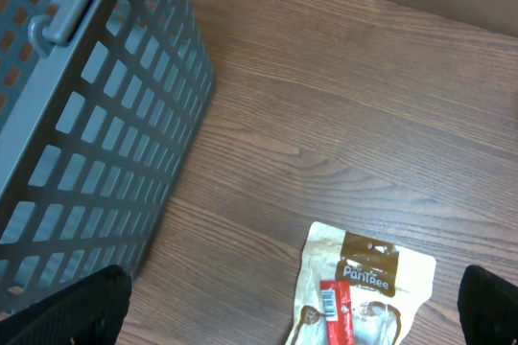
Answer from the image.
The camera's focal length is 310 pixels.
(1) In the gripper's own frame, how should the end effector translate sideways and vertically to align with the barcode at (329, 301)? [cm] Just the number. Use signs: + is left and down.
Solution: [-4.6, 21.5]
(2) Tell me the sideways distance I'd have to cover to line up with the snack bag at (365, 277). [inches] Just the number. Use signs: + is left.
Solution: -3.5
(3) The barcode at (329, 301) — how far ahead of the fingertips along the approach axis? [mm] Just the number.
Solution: 184
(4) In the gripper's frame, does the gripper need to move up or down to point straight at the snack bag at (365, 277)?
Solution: down
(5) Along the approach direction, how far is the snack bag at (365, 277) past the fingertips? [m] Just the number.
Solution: 0.202
